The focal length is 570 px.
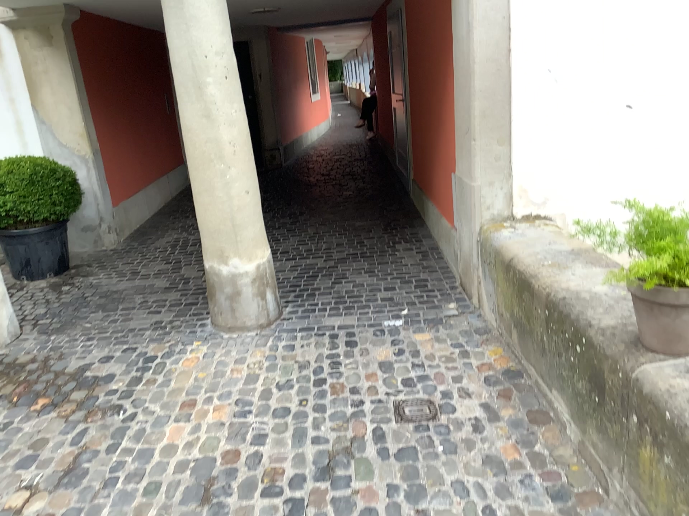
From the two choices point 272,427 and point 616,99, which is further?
point 616,99

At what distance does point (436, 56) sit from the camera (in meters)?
4.24

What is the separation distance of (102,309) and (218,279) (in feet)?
4.45

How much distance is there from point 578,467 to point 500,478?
29 centimetres

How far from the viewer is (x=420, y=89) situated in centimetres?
496

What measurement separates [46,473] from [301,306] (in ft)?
6.35

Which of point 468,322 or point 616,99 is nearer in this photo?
point 616,99

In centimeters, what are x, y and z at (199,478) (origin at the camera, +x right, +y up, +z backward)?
(-57, -91, -235)

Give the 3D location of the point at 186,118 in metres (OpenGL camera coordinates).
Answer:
(-0.84, 0.77, -3.14)

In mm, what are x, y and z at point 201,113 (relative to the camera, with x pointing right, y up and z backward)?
(-748, 797, -3127)

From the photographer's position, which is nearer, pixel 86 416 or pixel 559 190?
pixel 86 416

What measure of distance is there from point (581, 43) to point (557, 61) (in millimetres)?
150

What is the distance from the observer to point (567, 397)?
86.6 inches

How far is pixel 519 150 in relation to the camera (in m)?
3.20

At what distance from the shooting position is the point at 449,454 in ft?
7.83

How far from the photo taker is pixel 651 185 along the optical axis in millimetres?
3266

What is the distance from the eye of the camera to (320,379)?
10.0 feet

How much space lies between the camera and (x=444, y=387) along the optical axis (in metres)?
2.88

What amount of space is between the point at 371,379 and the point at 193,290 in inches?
77.6

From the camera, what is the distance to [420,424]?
2.60 m

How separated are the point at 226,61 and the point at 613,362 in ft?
8.00

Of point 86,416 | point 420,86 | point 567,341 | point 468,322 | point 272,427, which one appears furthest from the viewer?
point 420,86

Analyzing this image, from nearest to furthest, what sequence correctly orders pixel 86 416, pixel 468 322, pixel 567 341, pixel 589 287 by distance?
1. pixel 567 341
2. pixel 589 287
3. pixel 86 416
4. pixel 468 322
